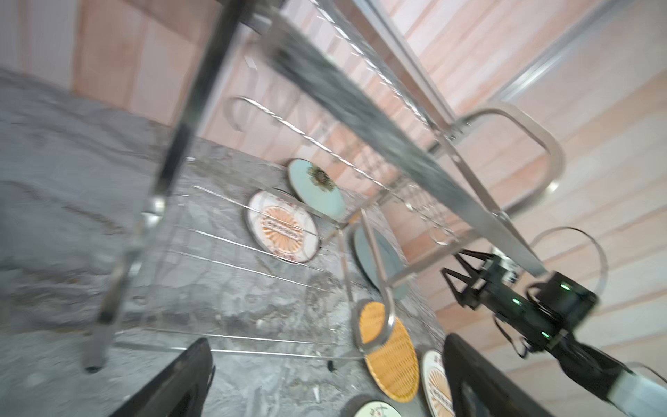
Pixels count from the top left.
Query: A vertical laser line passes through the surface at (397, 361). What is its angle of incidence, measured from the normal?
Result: 6 degrees
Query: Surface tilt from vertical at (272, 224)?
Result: 89 degrees
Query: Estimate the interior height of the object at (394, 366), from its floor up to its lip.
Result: 12 mm
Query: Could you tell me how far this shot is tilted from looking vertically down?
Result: 61 degrees
